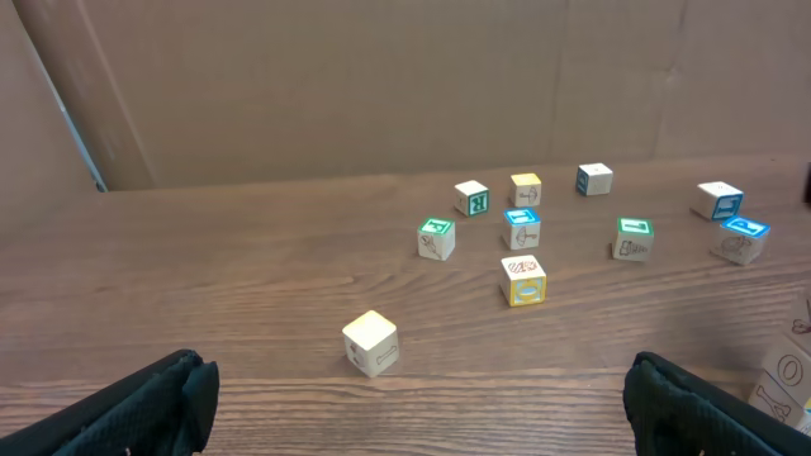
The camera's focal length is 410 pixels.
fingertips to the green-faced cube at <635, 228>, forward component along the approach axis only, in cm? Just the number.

27.6

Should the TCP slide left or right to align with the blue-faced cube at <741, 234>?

right

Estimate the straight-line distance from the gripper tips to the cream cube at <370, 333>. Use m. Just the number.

0.207

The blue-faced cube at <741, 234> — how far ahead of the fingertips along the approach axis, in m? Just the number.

0.257

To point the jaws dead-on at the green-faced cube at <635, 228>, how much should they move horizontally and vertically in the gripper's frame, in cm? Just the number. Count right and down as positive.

(+21.5, +9.6)

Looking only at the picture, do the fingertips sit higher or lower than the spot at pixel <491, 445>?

higher

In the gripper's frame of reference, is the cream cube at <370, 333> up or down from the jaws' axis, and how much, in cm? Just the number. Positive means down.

+12.5

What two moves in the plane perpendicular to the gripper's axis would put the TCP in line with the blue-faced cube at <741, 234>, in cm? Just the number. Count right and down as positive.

(+30.2, +9.3)

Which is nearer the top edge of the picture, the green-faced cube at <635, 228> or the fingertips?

the green-faced cube at <635, 228>

